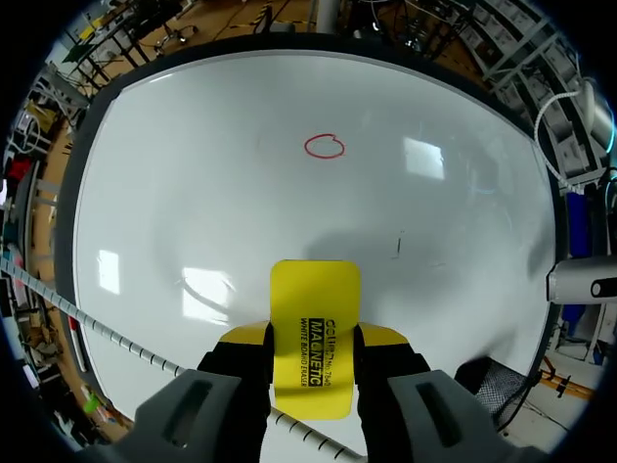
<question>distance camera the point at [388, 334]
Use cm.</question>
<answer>8.4 cm</answer>
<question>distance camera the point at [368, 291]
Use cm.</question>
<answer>16.8 cm</answer>
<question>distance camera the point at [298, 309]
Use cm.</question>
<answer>9.8 cm</answer>
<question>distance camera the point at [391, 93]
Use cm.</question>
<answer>18.8 cm</answer>
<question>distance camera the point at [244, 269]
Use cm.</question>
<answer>16.6 cm</answer>
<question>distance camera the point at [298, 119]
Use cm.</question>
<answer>18.0 cm</answer>
